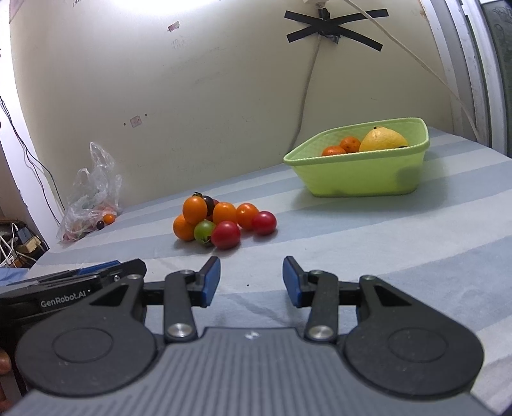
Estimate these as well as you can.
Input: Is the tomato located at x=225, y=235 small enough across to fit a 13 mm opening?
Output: No.
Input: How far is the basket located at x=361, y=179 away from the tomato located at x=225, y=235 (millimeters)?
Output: 150 mm.
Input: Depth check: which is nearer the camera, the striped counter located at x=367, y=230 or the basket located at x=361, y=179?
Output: The striped counter.
